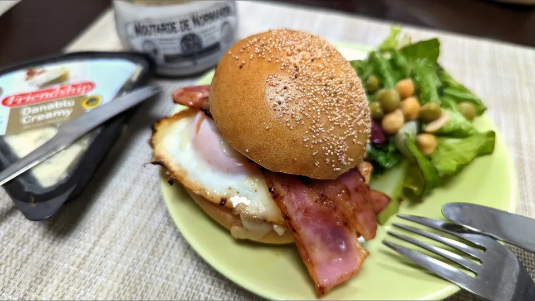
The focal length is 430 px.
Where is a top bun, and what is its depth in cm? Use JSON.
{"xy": [291, 104], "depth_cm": 22.0}
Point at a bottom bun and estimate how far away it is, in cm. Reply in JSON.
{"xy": [237, 223], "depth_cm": 23.5}
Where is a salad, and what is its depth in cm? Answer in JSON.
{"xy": [417, 120], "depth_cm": 30.0}
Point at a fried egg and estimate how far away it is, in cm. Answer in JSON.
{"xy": [216, 171], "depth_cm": 24.6}
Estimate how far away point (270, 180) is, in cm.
23.7
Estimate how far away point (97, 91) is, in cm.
31.2
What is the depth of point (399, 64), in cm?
32.5
